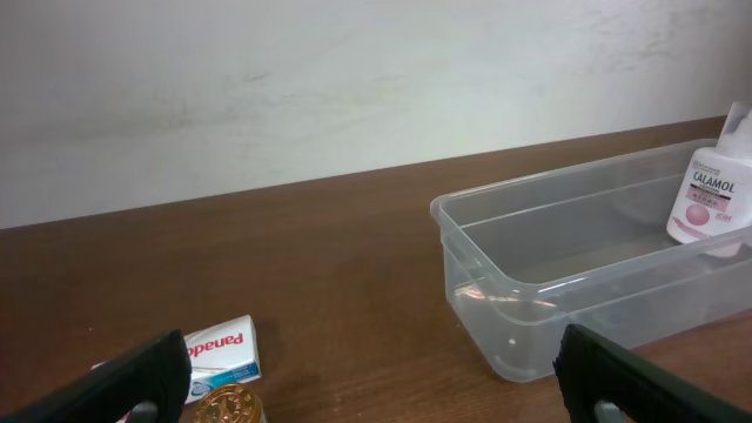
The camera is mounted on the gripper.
(1) In 3D, how far are the fingertips from the white bottle?
A. 42 centimetres
B. 86 centimetres
C. 175 centimetres
Solution: A
